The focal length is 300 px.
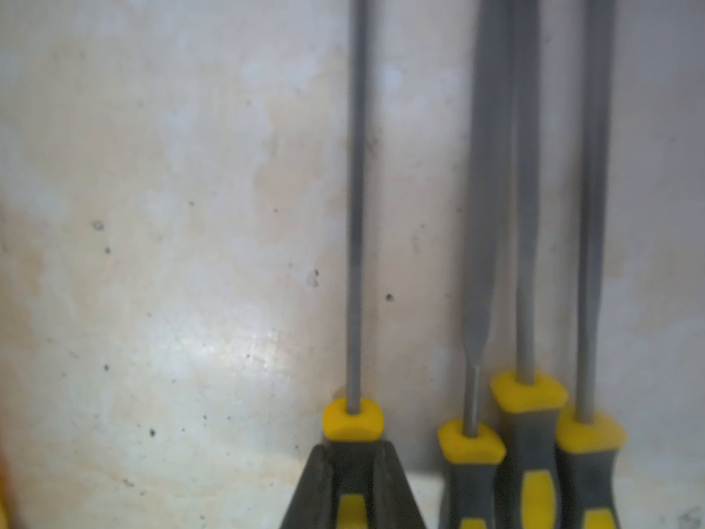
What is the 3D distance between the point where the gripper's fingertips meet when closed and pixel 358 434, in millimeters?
18

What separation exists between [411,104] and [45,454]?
154mm

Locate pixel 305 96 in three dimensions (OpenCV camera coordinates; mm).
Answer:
(-10, -35, 67)

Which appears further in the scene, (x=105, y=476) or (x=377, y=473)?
(x=105, y=476)

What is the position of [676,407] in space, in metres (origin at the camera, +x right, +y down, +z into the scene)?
(0.089, 0.036, 0.079)

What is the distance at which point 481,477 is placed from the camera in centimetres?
7.7

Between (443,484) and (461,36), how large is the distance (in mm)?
111

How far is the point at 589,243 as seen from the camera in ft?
0.229

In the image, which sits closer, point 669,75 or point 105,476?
point 669,75

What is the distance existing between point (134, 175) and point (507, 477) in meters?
0.121

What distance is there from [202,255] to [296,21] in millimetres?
55

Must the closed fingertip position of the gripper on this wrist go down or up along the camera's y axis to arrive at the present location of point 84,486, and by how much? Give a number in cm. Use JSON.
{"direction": "down", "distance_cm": 2.0}

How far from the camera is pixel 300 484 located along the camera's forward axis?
7.2cm

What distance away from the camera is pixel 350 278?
7.6cm

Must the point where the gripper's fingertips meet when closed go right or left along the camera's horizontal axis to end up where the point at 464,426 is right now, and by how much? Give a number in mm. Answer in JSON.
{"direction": "right", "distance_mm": 30}

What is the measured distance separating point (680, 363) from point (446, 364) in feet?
0.198

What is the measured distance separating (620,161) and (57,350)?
155mm

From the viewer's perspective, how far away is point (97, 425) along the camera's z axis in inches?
3.72

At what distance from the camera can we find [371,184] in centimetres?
7.0

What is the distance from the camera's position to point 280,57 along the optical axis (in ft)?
0.214

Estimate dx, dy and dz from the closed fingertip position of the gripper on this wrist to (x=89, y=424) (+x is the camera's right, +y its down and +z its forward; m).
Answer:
(-0.086, -0.005, 0.001)

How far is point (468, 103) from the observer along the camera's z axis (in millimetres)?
65

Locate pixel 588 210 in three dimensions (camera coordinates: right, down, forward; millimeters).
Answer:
(54, -11, 68)

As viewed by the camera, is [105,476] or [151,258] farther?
[105,476]

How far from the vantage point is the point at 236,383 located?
0.283ft
